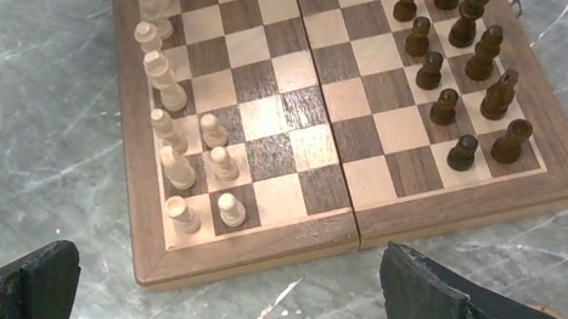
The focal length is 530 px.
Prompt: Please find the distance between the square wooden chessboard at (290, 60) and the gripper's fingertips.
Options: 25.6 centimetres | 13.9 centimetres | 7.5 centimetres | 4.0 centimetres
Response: 25.6 centimetres

